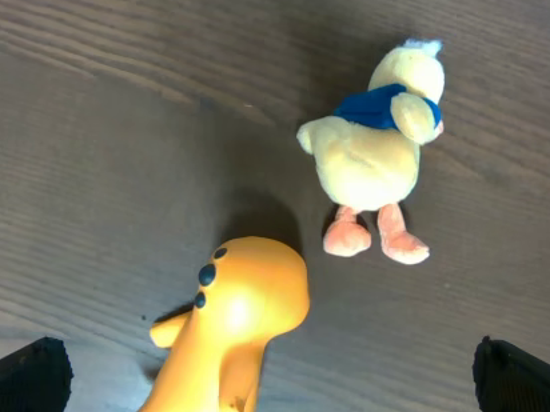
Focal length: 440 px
Operator: Keeping the orange toy visible while masking the fuzzy cloth duck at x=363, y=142, from which side of the image should a card slide in: right or left?
Robot: Right
Operator: Someone meant to say 'the right one' of the fuzzy cloth duck and the orange toy, as the camera sees them, but said 'the left one' by mistake. Which did they intend, the orange toy or the fuzzy cloth duck?
Robot: The fuzzy cloth duck
